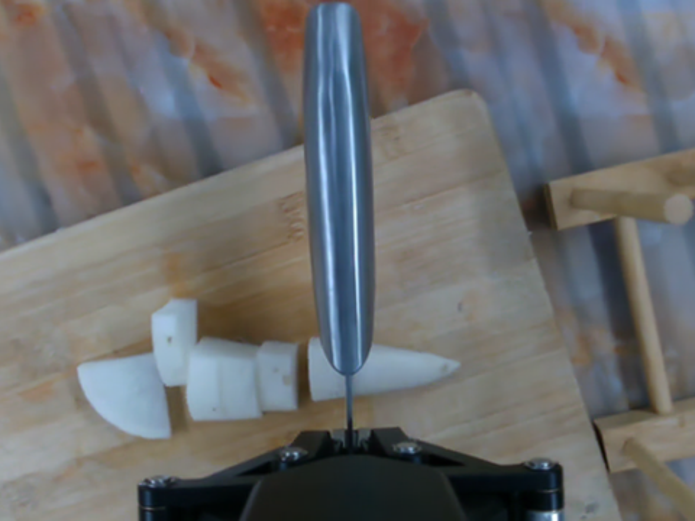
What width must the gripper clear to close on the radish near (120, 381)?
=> About 3.2 cm, judging by the image.
